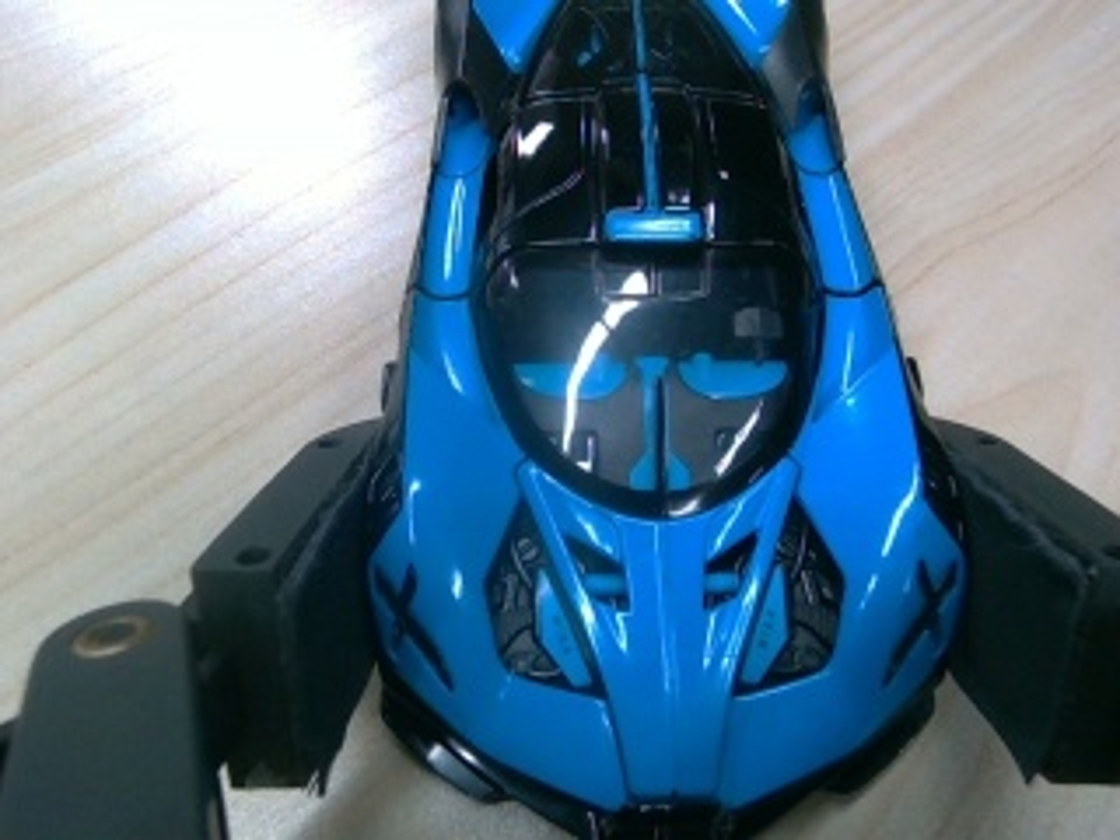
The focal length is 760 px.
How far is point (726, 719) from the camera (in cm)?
6.8
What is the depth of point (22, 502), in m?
0.111
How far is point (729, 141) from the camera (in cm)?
8.8
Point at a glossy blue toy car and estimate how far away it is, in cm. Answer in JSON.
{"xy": [670, 568], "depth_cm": 7.2}
